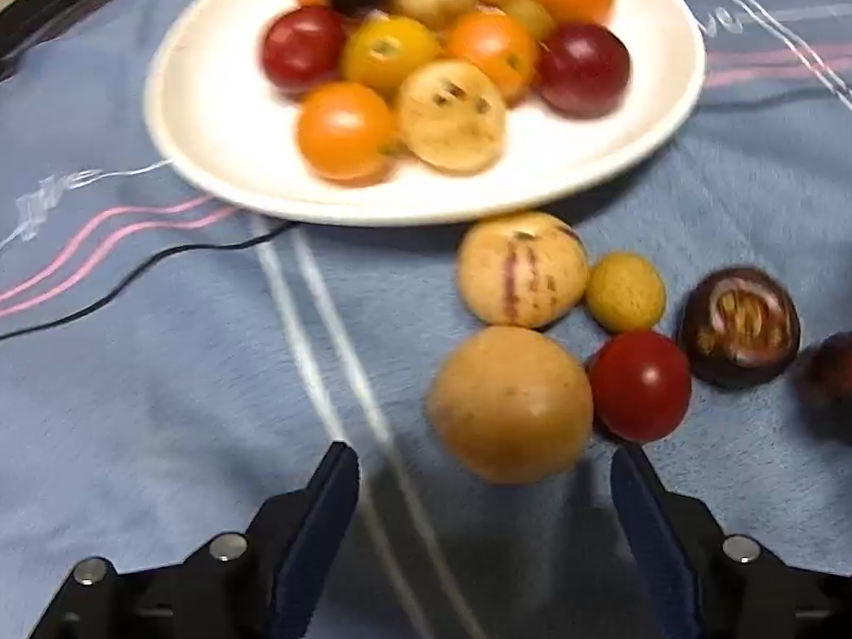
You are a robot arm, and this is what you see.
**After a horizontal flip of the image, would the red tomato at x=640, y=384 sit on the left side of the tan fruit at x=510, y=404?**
yes

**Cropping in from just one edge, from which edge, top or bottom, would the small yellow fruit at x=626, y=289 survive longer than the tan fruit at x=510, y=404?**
bottom

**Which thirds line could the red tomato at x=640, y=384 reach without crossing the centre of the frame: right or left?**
right

